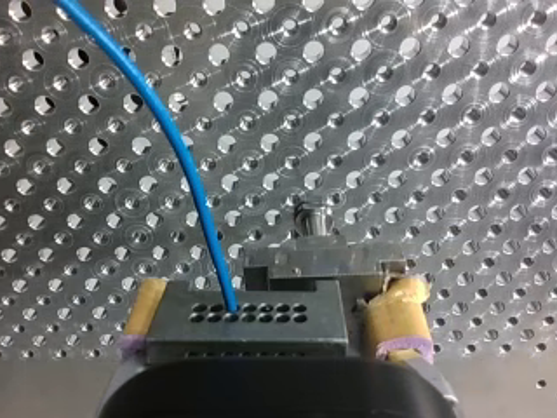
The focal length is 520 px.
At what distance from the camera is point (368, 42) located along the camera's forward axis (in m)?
0.221

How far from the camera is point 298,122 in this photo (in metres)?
0.238

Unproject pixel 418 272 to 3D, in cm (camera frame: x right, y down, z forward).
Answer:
(7.4, 3.3, 27.6)

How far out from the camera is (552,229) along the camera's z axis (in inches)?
10.28

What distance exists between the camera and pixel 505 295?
28.1 centimetres

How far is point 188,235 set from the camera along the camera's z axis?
26.8 centimetres

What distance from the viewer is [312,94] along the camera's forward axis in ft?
0.760

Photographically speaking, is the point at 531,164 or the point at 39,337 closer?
the point at 531,164

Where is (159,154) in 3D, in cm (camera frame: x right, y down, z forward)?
(-5.6, -2.6, 24.7)

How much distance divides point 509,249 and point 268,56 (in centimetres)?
15.4

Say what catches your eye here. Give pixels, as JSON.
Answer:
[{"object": "dark connector", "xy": [249, 316]}, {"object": "blue cable", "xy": [169, 128]}, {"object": "holder", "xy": [310, 260]}]

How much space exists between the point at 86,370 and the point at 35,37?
195mm

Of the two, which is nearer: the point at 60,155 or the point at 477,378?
the point at 60,155

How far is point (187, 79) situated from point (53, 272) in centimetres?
13.2

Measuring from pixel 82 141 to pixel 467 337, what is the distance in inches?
9.02

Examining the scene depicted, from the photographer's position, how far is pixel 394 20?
21.6cm

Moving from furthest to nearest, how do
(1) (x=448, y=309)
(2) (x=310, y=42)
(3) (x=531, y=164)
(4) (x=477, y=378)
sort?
(4) (x=477, y=378) > (1) (x=448, y=309) > (3) (x=531, y=164) > (2) (x=310, y=42)

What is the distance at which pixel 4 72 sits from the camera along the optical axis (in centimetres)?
22.9
